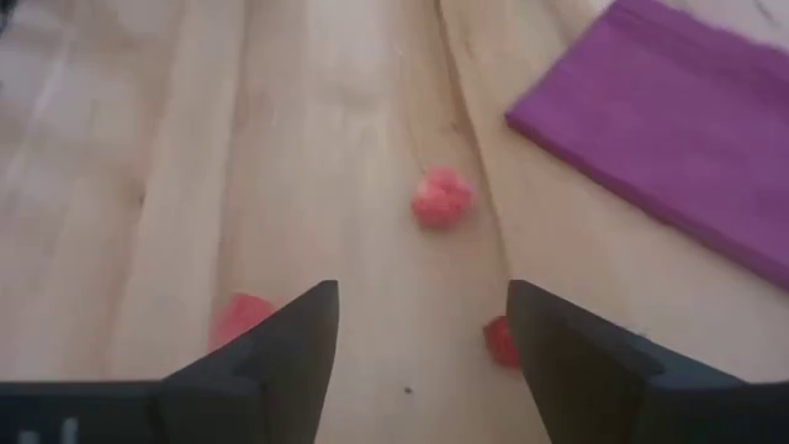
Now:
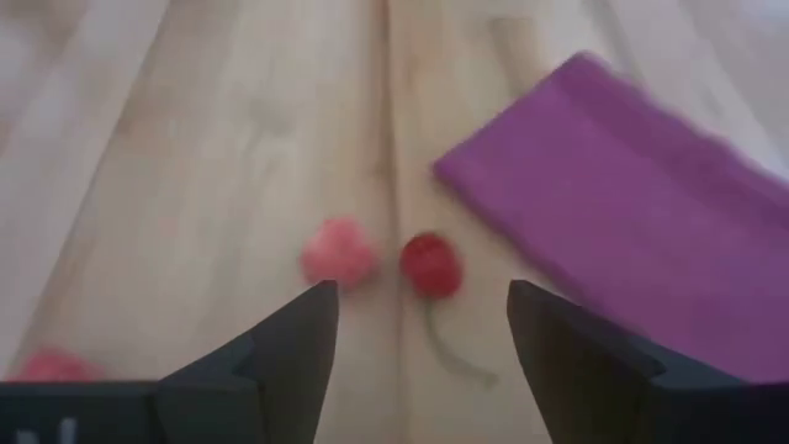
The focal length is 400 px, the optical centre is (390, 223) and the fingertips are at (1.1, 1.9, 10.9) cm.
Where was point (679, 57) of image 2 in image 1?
out of view
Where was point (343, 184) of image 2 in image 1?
[430, 142]
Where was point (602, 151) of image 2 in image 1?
[660, 79]
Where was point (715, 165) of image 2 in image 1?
[774, 72]
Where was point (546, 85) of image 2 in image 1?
[598, 28]
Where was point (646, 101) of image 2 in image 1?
[698, 24]
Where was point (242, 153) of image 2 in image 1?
[338, 130]
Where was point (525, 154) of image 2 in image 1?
[587, 93]
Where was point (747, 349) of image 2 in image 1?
out of view
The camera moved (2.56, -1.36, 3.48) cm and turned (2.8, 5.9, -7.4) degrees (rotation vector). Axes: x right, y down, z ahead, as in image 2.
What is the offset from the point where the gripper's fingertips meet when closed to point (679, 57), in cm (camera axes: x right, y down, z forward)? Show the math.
Same point in image 1: out of view, so can't triangulate
Depth ≈ 25.0 cm
Right of the camera ≈ 18.3 cm
Down from the camera ≈ -10.6 cm
From the fingertips = (right, down, depth) − fingertips = (18.3, -10.6, 25.0) − (1.1, 1.9, 10.9) = (17.2, -12.5, 14.1) cm
Between the fingers? no
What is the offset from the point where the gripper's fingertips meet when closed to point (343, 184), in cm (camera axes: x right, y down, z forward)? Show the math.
Same point in image 1: (430, 142)
Lens distortion: small
Without the rotation = (430, 142) rotated by (-2.8, -5.9, 7.4) degrees = (397, 166)
Parallax in x = 397 − 343 = 54 px
Pixels from centre = 397 − 390 = 7 px
Depth = (focal length × move right − pixels from centre × move ahead) ÷ parallax = (400 × 2.56 − 7 × 3.48) ÷ 54 = (1024 − 24.36) ÷ 54 = 999.64 ÷ 54 = 18.5 cm
Right of the camera = (x − centre x) × depth ÷ focal length = (343 − 390) × 18.5 ÷ 400 = -2.2 cm
Down from the camera = (y − centre y) × depth ÷ focal length = (184 − 223) × 18.5 ÷ 400 = -1.8 cm
From the fingertips = (right, down, depth) − fingertips = (-2.2, -1.8, 18.5) − (1.1, 1.9, 10.9) = (-3.3, -3.7, 7.6) cm
Between the fingers? no
